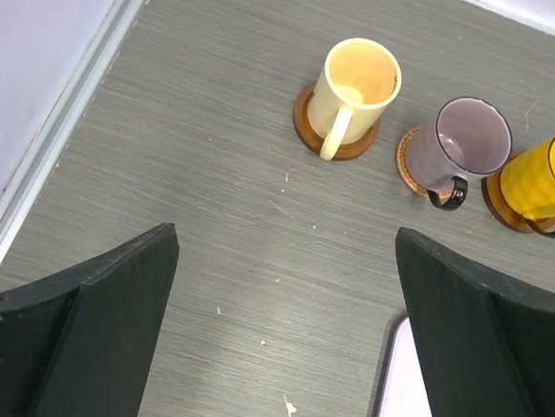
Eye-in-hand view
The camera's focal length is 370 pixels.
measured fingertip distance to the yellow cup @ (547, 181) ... 36.9 cm
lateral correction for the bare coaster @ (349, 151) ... right
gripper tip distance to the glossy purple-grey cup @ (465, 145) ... 37.8 cm
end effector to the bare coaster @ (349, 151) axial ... 24.0 cm
